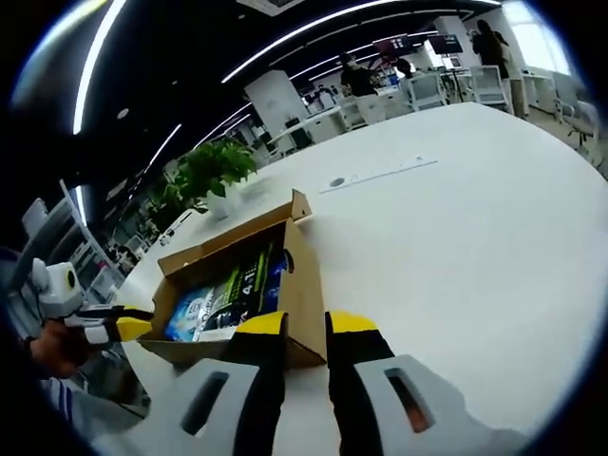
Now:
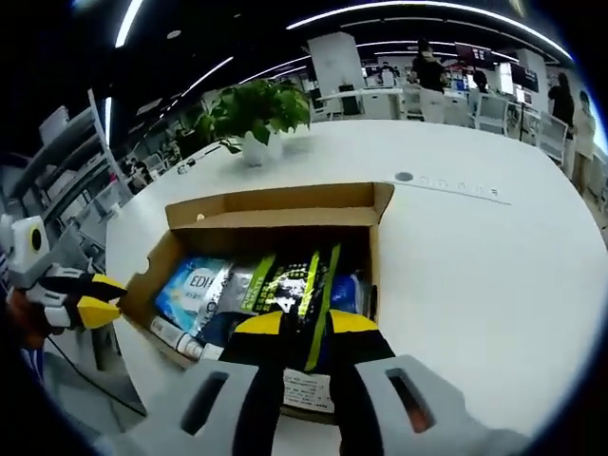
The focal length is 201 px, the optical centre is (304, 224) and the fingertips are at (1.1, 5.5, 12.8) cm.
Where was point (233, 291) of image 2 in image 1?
[216, 301]
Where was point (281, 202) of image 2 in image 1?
[238, 235]
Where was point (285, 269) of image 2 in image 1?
[244, 276]
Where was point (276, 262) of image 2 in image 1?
[239, 274]
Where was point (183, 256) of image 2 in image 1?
[180, 296]
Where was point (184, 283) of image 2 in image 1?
[185, 314]
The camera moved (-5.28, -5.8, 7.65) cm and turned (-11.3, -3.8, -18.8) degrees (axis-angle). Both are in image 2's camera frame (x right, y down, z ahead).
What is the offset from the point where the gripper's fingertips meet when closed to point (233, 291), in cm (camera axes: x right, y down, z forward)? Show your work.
In image 1: (216, 301)
Lens distortion: large, but it has little effect on this depth
With the camera's turn undone = (216, 301) rotated by (11.3, 3.8, 18.8) degrees = (222, 230)
Parallax in y = 230 − 291 = -61 px
Pixels from centre = 230 − 224 = 6 px
Depth = (focal length × move down − pixels from centre × move ahead) ÷ parallax = (201 × (-5.8) − 6 × 7.65) ÷ (-61) = (-1165.8 − 45.9) ÷ (-61) = -1211.7 ÷ (-61) = 19.9 cm
Right of the camera ≈ -7.8 cm
Down from the camera ≈ 7.3 cm
Offset = (right, down, depth) − fingertips = (-7.8, 7.3, 19.9) − (1.1, 5.5, 12.8) = (-8.9, 1.8, 7.1) cm
Between the fingers? no
